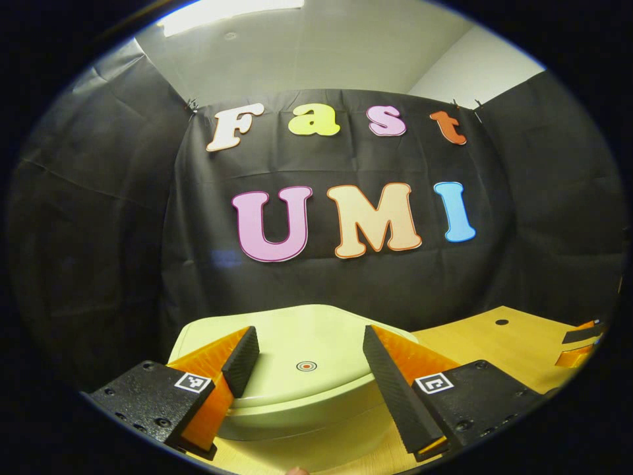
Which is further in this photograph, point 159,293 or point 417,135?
point 417,135

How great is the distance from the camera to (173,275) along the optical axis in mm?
685

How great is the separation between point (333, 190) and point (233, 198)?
37.4 centimetres

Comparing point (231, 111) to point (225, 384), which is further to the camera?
point (231, 111)

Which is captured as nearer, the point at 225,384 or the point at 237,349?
the point at 225,384

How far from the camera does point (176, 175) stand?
2.432 feet

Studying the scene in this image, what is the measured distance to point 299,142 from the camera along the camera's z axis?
0.760 meters

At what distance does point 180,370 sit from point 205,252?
2.418ft

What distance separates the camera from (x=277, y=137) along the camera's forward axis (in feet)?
2.496

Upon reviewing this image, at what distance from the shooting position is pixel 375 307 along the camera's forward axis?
686 mm

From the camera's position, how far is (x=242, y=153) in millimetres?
753

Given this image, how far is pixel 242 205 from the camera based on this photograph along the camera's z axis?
28.65 inches

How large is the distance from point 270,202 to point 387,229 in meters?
0.436

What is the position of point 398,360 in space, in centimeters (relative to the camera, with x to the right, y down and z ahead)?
(4.7, 8.0, 9.3)

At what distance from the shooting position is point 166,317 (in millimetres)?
640

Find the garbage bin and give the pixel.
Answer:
(296, 369)

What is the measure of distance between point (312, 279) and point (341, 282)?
0.099 meters

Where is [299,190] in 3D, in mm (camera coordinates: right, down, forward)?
(-60, -193, 731)
